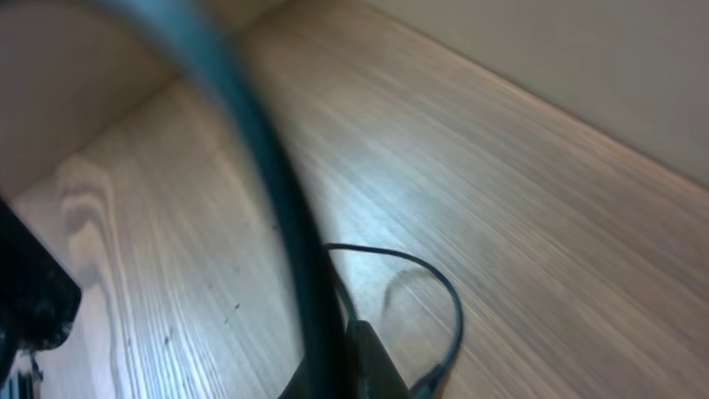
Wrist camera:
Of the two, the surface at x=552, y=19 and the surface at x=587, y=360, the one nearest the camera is the surface at x=587, y=360.
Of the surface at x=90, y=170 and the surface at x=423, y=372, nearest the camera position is the surface at x=423, y=372.
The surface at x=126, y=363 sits 46 cm from the camera.
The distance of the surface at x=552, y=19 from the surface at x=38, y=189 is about 88 cm.
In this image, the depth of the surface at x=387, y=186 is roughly 48 cm.
